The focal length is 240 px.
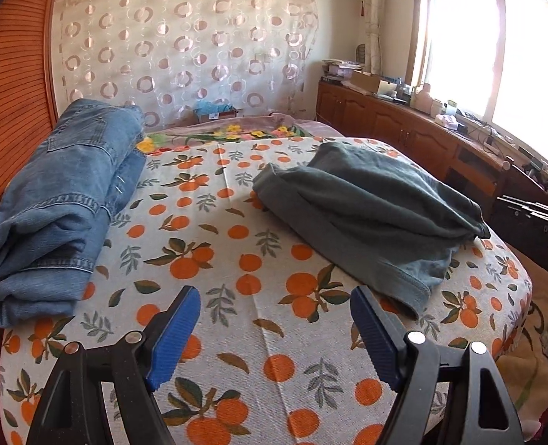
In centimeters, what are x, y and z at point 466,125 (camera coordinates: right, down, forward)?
(133.1, -68.9, 113.6)

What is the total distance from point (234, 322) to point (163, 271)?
0.082 metres

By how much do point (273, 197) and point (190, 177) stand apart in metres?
0.138

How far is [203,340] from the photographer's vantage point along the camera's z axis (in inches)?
5.88

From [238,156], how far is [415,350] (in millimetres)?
367

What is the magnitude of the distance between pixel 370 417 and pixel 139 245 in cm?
25.1

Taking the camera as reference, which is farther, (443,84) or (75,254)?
(443,84)

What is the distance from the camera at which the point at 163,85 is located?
5.171 ft

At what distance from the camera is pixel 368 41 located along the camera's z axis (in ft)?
5.211

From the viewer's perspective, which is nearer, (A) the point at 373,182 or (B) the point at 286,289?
(B) the point at 286,289

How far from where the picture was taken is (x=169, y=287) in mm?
182

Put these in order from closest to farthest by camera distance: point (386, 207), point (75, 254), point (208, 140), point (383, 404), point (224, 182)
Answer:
point (383, 404), point (75, 254), point (386, 207), point (224, 182), point (208, 140)

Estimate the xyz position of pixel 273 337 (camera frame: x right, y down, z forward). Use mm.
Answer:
(0, 82, 157)

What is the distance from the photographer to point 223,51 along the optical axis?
158.5cm

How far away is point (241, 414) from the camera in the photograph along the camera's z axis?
0.112m

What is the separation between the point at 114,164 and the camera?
0.212 m

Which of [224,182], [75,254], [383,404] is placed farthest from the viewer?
[224,182]

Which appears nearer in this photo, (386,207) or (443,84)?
(386,207)

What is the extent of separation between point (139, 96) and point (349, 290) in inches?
82.91

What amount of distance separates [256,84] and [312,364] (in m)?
2.187

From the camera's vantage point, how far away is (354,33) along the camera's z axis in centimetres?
177.7

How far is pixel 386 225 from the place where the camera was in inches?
8.93

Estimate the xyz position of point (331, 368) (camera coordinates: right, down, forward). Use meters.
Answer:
(0.040, 0.101, 0.139)
